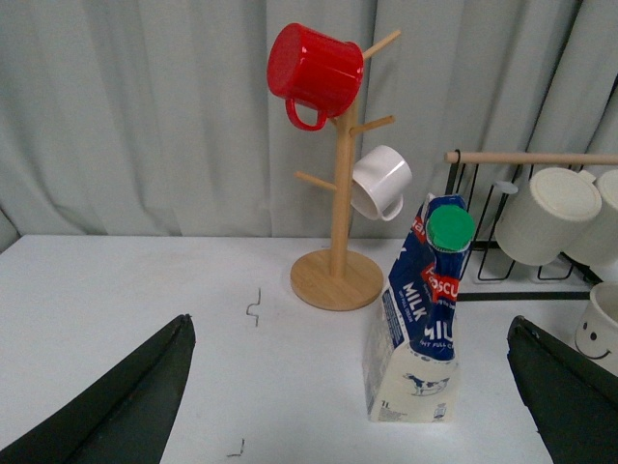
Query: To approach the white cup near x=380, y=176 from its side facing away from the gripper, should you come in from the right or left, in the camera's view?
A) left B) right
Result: B
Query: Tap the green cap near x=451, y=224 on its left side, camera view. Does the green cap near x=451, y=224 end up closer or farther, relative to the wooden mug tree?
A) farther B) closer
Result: A
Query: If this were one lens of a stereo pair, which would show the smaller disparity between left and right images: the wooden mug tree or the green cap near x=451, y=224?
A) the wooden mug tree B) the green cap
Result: A
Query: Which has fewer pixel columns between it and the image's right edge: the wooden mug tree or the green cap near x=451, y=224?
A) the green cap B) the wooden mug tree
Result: A
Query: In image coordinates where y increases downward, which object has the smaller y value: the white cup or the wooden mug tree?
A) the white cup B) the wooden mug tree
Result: A
